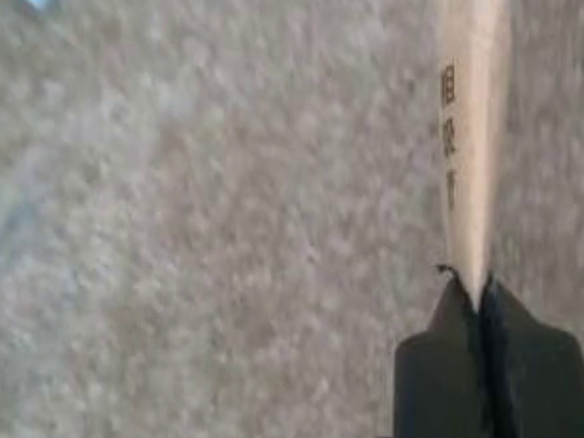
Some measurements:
Prompt: Find the distance between the surface at [583, 76] and the surface at [445, 335]. Tell me briefly.
Response: I get 5.7 cm.

Prompt: How far is the surface at [554, 36] located from the surface at [423, 134]? Tell me briefly.
Response: roughly 3.4 cm

Prompt: Distance from camera: which is greater, the surface at [423, 134] or the surface at [567, 348]? Tell me briefly.
Response: The surface at [423, 134] is further.

Prompt: Please compute the straight-line distance between the surface at [552, 209] and the surface at [564, 424]. Tell me briefly.
Response: Close to 5.0 cm.

Prompt: Depth check: which is nearer the camera, the surface at [564, 424] or the surface at [583, 76]? Tell me briefly.
Response: The surface at [564, 424] is closest.

